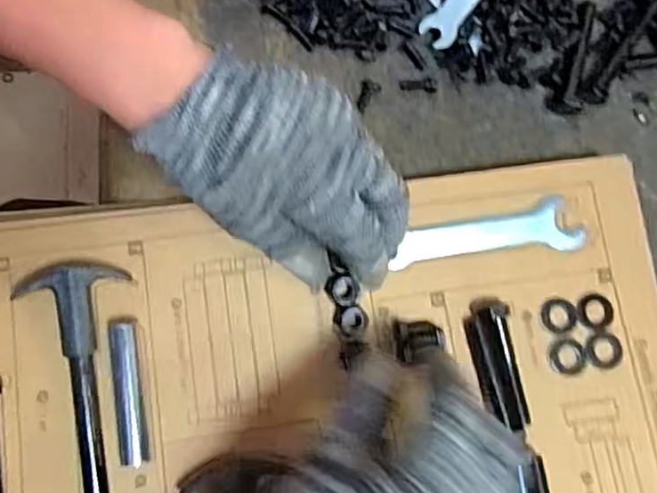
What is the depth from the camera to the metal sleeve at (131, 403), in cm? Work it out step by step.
Opposite edges: (120, 318), (136, 469)
Physical size across the view ≈ 7.3 cm
Apparent size = √((136 - 120)² + (469 - 318)²) = 152 px
Focal length ≈ 640 px
Depth = focal length × physical size / apparent size = 640 × 7.3 / 152 = 30.7 cm
